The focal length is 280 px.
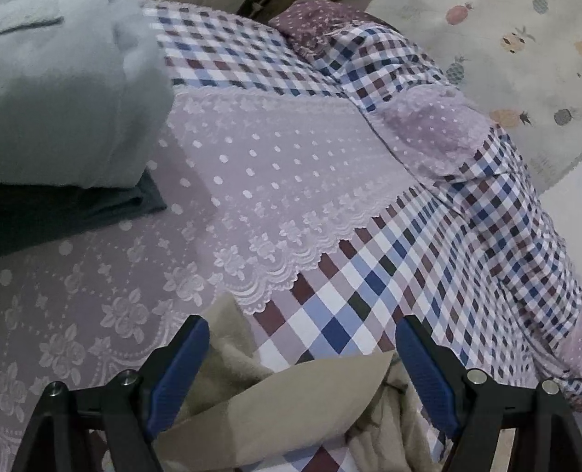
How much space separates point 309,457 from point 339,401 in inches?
1.79

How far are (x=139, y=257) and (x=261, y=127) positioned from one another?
238 mm

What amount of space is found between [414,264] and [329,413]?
0.961ft

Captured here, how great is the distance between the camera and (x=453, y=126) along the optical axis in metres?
0.555

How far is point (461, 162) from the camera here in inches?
22.30

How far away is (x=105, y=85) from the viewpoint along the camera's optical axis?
0.093 meters

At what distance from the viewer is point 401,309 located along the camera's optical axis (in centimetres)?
30.1

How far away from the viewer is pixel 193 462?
9.7 cm

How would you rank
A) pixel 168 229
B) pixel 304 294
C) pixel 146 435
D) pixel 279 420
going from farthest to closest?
pixel 304 294
pixel 168 229
pixel 279 420
pixel 146 435

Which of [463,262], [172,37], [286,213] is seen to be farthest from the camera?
[463,262]

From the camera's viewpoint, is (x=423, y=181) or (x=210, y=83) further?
(x=423, y=181)

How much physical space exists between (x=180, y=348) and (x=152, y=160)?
0.162 metres

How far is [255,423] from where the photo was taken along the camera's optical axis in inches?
4.66

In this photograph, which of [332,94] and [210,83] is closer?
[210,83]

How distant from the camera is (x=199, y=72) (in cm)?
30.7

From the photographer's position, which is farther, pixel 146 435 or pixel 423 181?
pixel 423 181

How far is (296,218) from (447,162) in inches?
19.70

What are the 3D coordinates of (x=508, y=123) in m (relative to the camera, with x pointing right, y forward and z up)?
(0.849, 0.808, 0.452)

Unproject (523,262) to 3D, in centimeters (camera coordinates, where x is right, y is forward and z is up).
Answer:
(62.2, 57.0, -6.6)

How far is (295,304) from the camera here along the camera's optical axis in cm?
21.4

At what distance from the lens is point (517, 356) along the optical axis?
1.664 feet

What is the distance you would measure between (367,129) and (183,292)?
0.531m

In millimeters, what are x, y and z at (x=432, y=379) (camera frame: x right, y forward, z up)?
(44, 72, -44)
